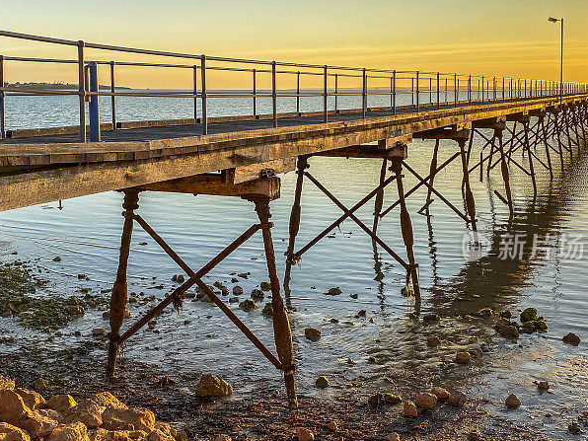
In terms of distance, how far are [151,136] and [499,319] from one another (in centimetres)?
621

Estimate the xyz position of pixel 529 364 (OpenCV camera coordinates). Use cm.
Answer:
(294, 180, 925)

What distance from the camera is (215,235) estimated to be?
18197 mm

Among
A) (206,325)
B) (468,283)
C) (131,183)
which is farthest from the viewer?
(468,283)

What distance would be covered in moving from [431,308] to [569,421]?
4498 millimetres

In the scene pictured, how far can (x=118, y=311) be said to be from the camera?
8868 mm

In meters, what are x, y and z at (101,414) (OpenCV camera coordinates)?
(-1.65, 1.66, 6.28)

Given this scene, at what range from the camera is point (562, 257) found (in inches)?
626

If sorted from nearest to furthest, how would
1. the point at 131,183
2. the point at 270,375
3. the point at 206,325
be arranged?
the point at 131,183
the point at 270,375
the point at 206,325

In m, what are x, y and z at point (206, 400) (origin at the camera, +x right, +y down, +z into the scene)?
(-0.95, 1.96, 8.04)

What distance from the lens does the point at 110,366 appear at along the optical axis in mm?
8736

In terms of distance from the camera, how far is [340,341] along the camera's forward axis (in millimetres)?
10129

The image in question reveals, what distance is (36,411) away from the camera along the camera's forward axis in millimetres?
6080

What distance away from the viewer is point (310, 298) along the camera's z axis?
12521 mm

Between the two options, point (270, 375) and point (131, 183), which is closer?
point (131, 183)

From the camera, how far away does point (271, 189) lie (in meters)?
8.37

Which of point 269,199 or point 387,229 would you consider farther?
point 387,229

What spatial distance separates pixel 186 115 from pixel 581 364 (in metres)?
39.5

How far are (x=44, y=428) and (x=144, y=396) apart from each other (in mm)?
2553

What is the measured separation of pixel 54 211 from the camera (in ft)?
75.3

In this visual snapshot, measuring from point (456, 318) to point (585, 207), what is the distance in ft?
43.2

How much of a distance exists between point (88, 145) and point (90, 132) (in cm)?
71
